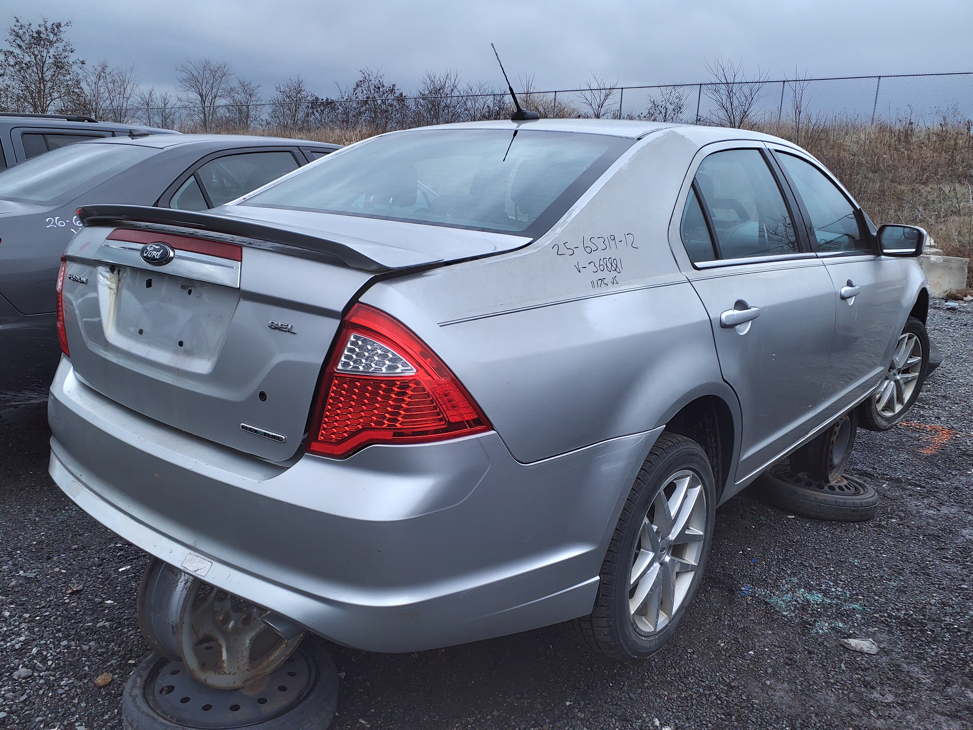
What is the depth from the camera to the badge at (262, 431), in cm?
143.8
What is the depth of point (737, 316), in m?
2.07
